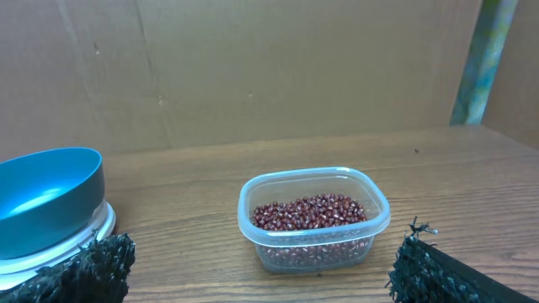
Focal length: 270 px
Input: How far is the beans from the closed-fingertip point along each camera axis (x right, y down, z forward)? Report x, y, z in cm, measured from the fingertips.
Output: (5.4, 4.1, 23.1)
